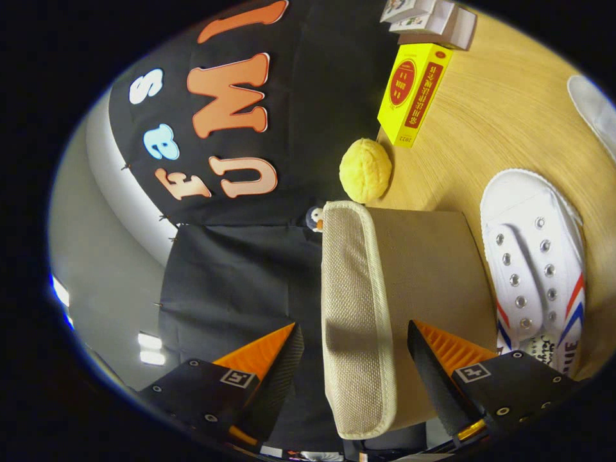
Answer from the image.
Query: So is the wood-grain desk at pixel <505, 115> further from the camera than 3 inches, would you say?
Result: yep
Query: Need to know if pixel <382, 94> is further from the camera than pixel <220, 145>.
Result: nope
Query: How far does the camera sit from the fabric storage box at pixel <441, 269> in inches? Number only.
Result: 6.5
Query: How far does pixel <226, 325> lie from the point of view of this shot in inches? Number only.
Result: 38.6
